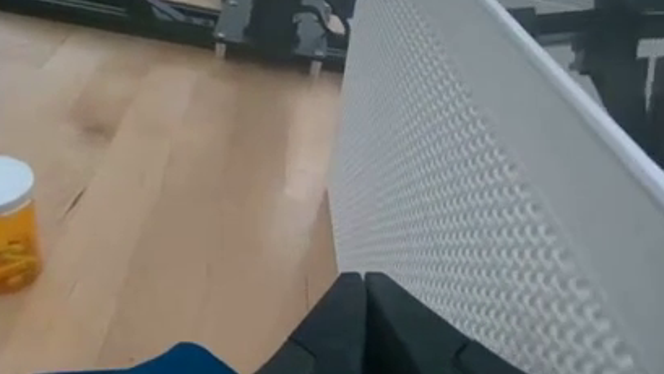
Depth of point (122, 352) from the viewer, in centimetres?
About 27.6 cm.

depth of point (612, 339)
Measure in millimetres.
About 89 mm from the camera.

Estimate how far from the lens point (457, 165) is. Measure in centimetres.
I'd estimate 16.2 cm.

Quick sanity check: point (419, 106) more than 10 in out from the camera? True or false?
false

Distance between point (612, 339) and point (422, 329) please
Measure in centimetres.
Around 3.6 cm.

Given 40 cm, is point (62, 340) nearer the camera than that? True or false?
true

